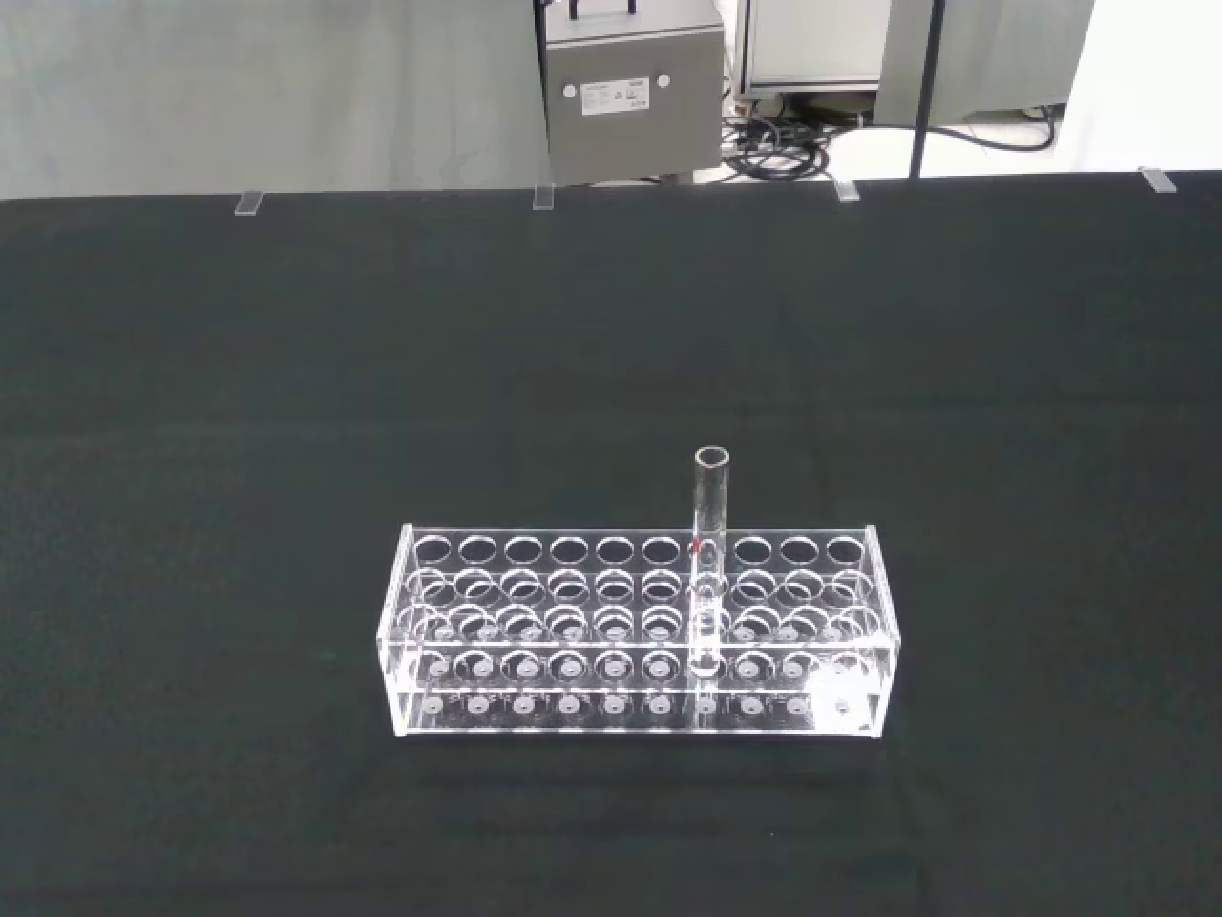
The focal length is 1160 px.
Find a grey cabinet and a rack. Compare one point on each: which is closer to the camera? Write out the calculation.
Grey cabinet: pixel (631, 86), depth ≈ 172.4 cm
Rack: pixel (642, 633), depth ≈ 57.6 cm
Depths: 57.6 < 172.4
Closer to the camera: rack
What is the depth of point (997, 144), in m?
2.312
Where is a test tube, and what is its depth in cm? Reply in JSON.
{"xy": [709, 556], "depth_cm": 56.4}
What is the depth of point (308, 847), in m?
0.554
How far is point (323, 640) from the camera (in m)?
0.649
